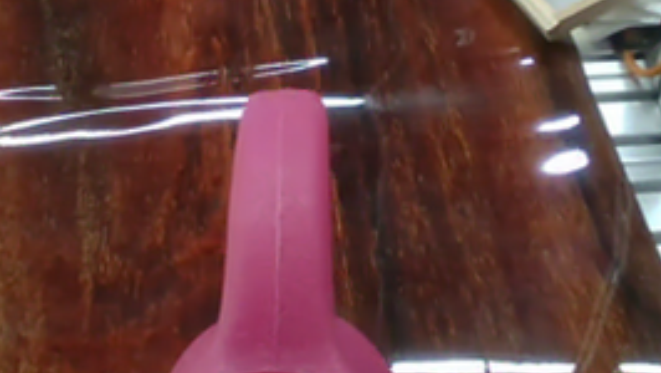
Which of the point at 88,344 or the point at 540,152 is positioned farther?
the point at 540,152

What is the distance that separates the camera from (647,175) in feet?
2.25

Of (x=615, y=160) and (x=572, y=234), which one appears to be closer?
(x=572, y=234)

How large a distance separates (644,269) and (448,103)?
0.551 ft

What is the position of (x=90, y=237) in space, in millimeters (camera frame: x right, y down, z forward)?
(-139, 29, 645)

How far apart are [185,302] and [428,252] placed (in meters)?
0.14

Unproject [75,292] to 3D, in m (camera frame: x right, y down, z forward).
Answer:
(-0.141, 0.058, 0.618)

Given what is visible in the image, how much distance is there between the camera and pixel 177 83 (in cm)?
73.7

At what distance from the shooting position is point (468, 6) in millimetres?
796

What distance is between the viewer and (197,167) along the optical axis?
685mm

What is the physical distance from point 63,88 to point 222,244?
17.7 cm

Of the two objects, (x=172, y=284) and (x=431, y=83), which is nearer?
(x=172, y=284)

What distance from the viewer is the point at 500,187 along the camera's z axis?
26.62 inches

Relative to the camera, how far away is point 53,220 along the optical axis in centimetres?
65.5

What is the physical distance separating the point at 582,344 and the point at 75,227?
0.958 feet

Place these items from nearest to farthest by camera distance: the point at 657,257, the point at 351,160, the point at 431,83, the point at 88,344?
the point at 88,344
the point at 657,257
the point at 351,160
the point at 431,83

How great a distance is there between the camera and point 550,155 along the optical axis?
69.5cm

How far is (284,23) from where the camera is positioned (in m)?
0.78

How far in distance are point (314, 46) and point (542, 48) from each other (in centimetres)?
15.6

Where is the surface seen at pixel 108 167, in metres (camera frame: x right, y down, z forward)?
(-0.137, -0.011, 0.684)

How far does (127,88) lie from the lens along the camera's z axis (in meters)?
0.73

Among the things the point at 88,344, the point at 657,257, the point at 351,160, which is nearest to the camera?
the point at 88,344

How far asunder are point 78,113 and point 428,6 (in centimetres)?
25.8
